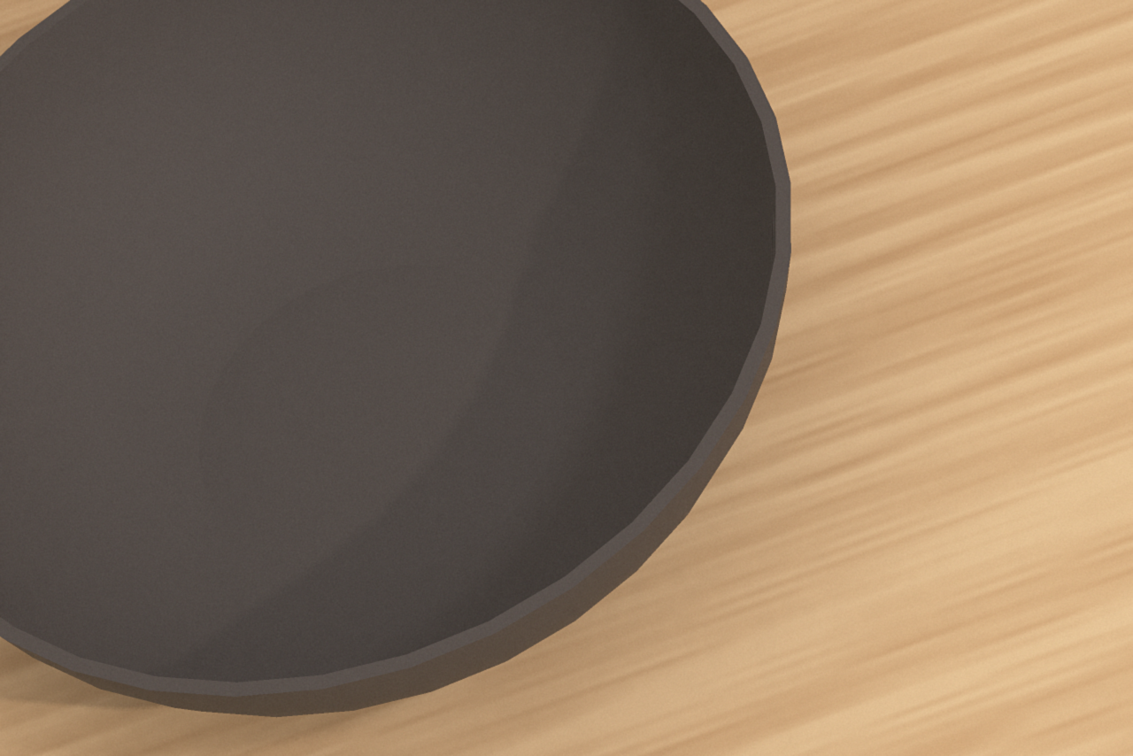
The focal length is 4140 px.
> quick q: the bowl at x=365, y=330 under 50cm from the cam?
no
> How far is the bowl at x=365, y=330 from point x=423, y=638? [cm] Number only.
8.3
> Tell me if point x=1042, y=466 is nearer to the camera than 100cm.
yes
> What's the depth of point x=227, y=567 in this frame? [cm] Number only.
84.0
